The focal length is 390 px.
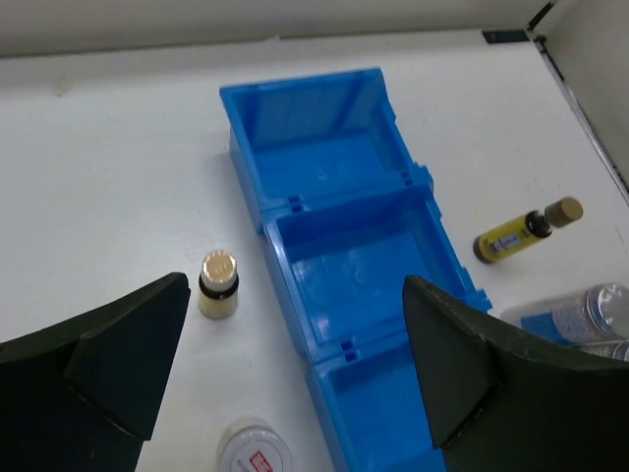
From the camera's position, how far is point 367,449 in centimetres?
43.0

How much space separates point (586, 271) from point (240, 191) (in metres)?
0.533

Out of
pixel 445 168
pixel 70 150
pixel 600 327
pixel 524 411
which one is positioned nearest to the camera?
pixel 524 411

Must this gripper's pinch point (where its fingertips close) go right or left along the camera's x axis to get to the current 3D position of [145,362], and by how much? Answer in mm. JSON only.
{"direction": "left", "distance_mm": 43}

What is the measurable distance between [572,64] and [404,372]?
2.447 feet

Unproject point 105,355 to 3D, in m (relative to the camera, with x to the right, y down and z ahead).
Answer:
(-0.049, 0.028, 0.093)

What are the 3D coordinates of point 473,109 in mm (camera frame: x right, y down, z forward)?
(280, -219, 646)

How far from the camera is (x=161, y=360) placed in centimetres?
12.6

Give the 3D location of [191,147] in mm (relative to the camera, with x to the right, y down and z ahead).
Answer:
(-152, -120, 505)

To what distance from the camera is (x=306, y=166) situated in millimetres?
533

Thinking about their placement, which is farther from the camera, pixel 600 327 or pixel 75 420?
pixel 600 327

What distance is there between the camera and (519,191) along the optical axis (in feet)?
1.999

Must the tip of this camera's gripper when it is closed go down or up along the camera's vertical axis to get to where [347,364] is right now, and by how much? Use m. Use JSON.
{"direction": "down", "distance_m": 0.096}

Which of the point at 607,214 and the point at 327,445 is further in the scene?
the point at 607,214

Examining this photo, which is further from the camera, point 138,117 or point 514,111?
point 514,111

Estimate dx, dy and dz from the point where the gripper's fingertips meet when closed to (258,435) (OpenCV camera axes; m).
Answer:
(-0.036, 0.150, 0.178)

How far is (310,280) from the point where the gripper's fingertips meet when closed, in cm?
33.2

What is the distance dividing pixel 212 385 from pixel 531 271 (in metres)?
0.469

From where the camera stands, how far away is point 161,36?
54.4 cm

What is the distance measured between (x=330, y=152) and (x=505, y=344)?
492mm

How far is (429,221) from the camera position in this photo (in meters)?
0.497

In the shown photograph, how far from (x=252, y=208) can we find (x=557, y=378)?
43.2 cm

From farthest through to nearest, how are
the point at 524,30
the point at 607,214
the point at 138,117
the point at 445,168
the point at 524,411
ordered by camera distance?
the point at 524,30
the point at 607,214
the point at 445,168
the point at 138,117
the point at 524,411

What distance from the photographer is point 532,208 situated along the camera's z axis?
1.976ft

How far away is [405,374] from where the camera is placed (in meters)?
0.467

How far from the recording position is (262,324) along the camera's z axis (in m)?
0.451

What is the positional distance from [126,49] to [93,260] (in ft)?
1.016
